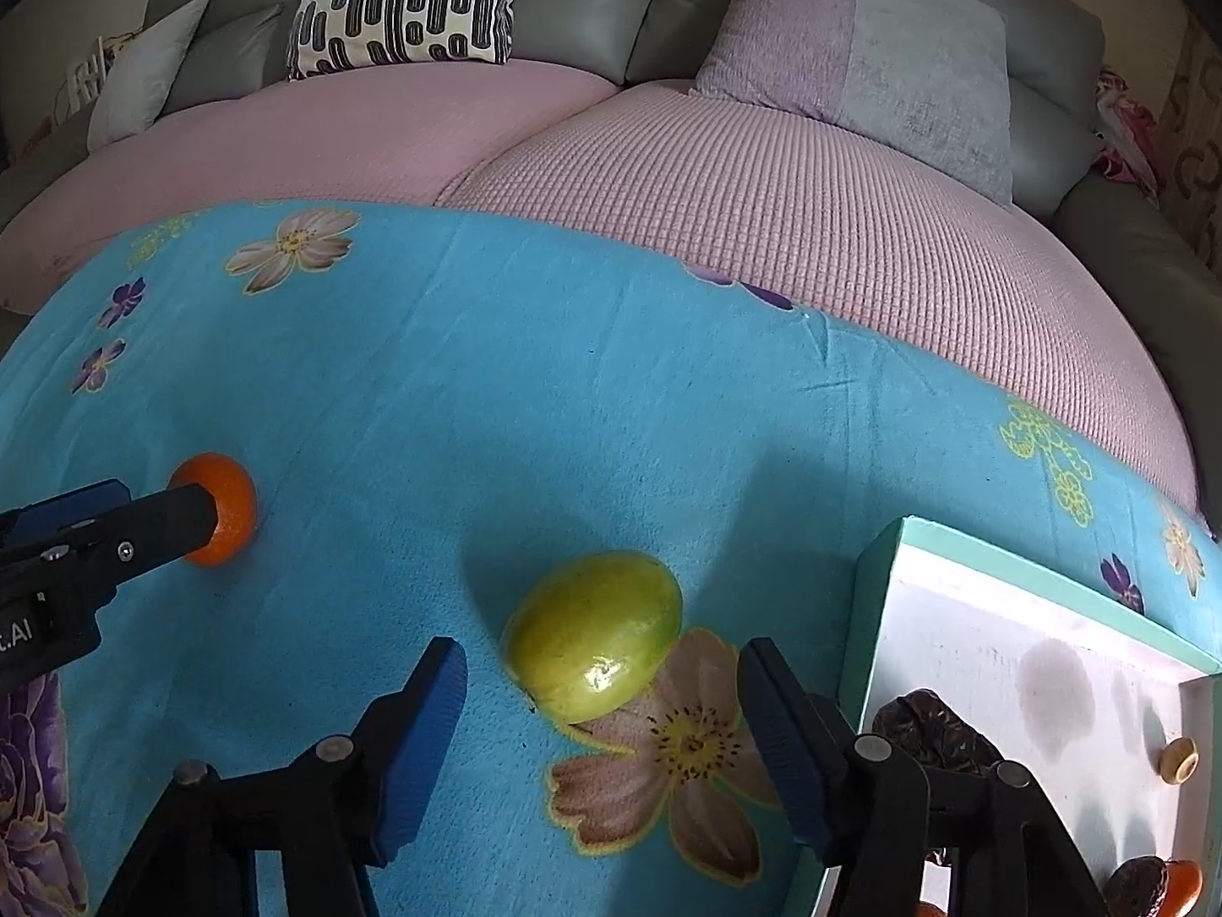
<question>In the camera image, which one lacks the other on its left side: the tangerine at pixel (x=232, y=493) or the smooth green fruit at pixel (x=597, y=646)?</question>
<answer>the tangerine</answer>
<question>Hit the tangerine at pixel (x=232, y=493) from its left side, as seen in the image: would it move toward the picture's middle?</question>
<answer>yes</answer>
